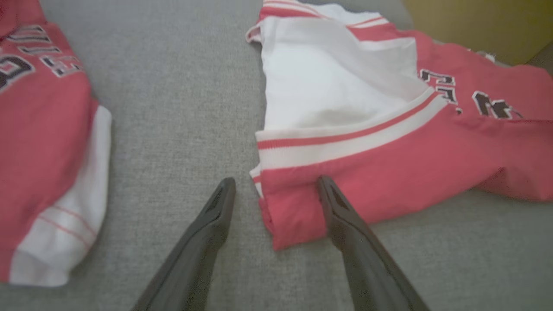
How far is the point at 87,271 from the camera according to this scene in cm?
7.8

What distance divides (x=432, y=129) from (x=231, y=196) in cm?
13.6

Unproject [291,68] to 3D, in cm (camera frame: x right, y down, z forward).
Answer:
(1.0, -6.5, 14.1)

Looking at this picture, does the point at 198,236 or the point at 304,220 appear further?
the point at 304,220

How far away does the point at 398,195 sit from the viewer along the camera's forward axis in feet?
0.368

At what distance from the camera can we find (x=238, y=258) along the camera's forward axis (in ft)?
0.301

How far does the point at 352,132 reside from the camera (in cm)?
11.8

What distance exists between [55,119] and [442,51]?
35.6 cm

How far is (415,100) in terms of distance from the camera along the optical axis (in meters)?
0.139

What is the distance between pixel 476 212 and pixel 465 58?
8.89 inches

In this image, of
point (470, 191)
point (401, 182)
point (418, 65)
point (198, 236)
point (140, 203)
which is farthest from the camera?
point (418, 65)

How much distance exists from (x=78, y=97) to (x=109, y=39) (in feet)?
0.269

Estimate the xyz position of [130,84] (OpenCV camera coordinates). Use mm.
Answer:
(-90, -50, 126)

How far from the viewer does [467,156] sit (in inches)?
5.02

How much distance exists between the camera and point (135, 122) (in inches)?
4.45

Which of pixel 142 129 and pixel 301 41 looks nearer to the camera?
pixel 142 129

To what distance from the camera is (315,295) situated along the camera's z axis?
0.301 feet

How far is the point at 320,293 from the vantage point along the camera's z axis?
92 mm

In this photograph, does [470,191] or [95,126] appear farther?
[470,191]

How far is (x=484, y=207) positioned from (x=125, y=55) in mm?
263

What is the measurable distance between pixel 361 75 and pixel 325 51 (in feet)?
0.105

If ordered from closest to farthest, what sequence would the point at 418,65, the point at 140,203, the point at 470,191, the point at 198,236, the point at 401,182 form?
the point at 198,236, the point at 140,203, the point at 401,182, the point at 470,191, the point at 418,65

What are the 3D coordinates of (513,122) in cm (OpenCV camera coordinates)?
(21.0, -3.7, 17.7)
